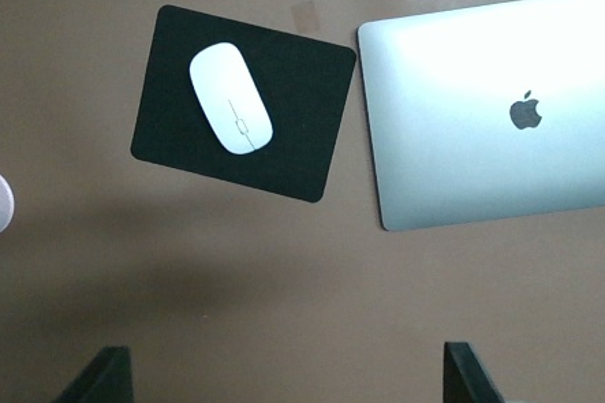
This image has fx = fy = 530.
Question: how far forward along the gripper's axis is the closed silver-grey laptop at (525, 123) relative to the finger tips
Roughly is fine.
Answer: 36cm

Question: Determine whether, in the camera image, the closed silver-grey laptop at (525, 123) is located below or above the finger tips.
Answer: above

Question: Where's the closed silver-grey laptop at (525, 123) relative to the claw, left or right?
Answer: right

